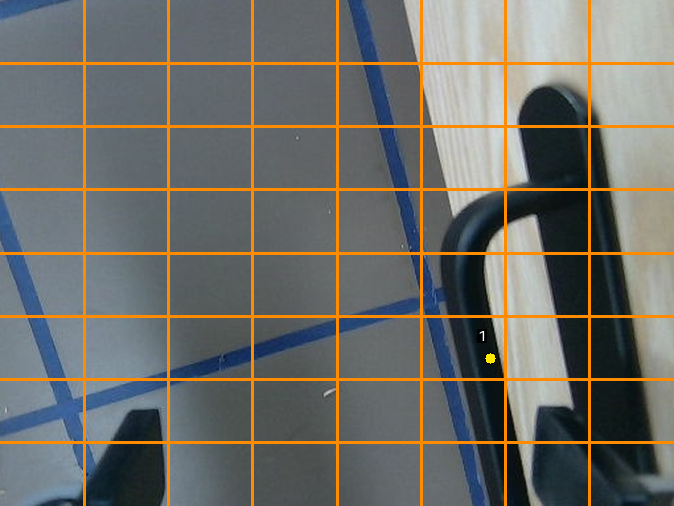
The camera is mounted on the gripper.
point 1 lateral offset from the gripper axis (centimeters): right 3.2
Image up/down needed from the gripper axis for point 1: up
